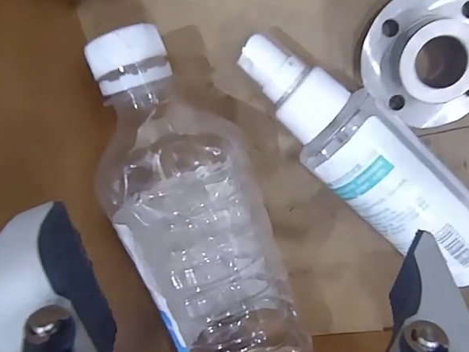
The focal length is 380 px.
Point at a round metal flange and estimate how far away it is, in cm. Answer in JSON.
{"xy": [435, 48], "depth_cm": 15.0}
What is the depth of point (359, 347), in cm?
22.5
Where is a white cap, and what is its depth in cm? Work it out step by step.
Position in the image: (111, 51)
Edge pixels: (90, 69), (164, 45)
Apparent size = √((164 − 90)² + (69 − 45)²) = 78 px
Physical size ≈ 3.0 cm
Distance = focal length × physical size ÷ apparent size = 380 × 3.0 ÷ 78 = 14.6 cm
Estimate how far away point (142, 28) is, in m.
0.14
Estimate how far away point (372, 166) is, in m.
0.14
